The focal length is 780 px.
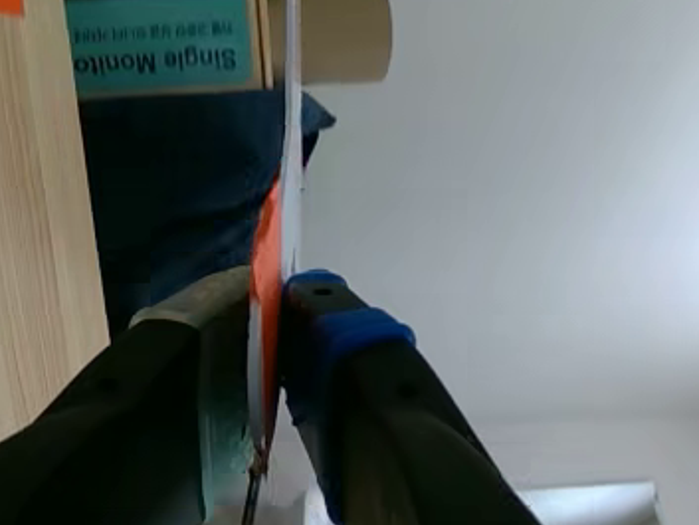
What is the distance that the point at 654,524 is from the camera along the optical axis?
2445 mm

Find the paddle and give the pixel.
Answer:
[290,64]

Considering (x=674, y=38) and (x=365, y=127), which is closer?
(x=674, y=38)

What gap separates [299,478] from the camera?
101.25 inches

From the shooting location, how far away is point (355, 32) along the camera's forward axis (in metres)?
0.578

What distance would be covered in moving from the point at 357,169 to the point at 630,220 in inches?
23.26

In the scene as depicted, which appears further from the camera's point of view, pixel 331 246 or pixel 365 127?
pixel 331 246

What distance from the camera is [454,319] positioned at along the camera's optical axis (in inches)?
77.72

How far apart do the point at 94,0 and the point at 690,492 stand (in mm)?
2448

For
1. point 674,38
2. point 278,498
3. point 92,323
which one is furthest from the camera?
point 278,498

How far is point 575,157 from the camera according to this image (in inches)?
56.98

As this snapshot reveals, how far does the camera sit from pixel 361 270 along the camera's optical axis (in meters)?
1.782

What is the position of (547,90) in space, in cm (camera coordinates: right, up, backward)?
(33.3, 28.9, -130.6)

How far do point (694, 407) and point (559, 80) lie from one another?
1560 millimetres

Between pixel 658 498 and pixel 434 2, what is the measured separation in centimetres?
190.1

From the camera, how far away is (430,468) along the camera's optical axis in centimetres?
7.6

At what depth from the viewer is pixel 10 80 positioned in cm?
38.4

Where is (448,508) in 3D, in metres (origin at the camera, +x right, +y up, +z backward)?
(0.009, -0.023, -0.071)
